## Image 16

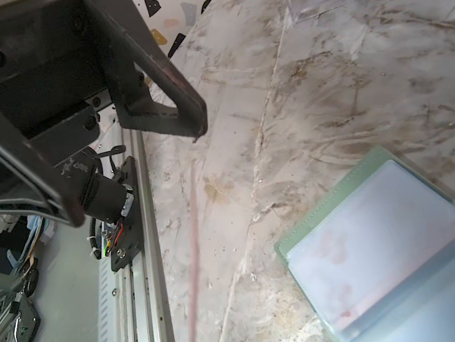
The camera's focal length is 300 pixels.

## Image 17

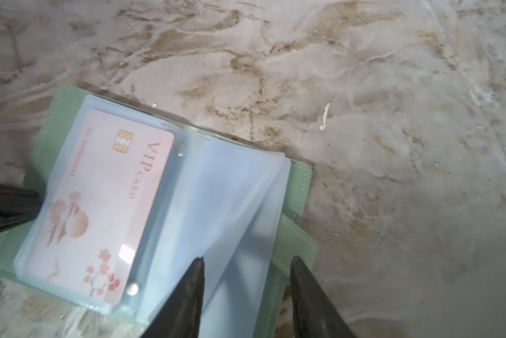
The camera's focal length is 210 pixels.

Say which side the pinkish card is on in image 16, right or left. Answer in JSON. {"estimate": "right"}
